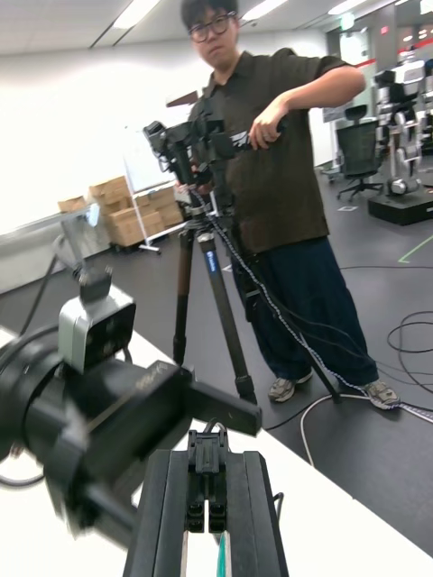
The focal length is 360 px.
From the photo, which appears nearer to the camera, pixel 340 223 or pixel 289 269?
pixel 289 269

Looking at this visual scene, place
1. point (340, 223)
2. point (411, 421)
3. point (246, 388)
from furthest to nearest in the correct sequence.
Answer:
1. point (340, 223)
2. point (411, 421)
3. point (246, 388)

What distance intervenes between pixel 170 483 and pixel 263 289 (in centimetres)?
88.0

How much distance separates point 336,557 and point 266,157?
105.5 cm

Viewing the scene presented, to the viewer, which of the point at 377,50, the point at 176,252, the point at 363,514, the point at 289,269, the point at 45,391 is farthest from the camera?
the point at 377,50

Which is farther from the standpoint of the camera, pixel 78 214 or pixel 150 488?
pixel 78 214

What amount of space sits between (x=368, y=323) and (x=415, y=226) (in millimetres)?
1785

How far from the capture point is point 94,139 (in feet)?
15.648

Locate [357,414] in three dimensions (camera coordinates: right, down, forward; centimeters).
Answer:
(64.8, 55.4, 156.2)

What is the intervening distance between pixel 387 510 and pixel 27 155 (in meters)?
4.928

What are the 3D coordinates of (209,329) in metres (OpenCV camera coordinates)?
(-0.013, 0.297, 2.634)

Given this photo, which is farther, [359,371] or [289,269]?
[359,371]

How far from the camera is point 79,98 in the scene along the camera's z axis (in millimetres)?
4613

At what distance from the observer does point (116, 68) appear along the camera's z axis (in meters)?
4.813

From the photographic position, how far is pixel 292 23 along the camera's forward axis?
5.523m

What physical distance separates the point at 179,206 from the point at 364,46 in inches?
150.68

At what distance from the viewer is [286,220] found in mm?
1243

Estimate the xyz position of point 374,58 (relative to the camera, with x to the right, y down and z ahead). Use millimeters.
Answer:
(2526, -3584, 5421)

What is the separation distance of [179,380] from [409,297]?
2454 millimetres

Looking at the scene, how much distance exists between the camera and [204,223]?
1029 millimetres

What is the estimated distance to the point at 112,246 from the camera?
17.448 ft

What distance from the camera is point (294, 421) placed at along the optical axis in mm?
1621

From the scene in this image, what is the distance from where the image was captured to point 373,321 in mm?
2179
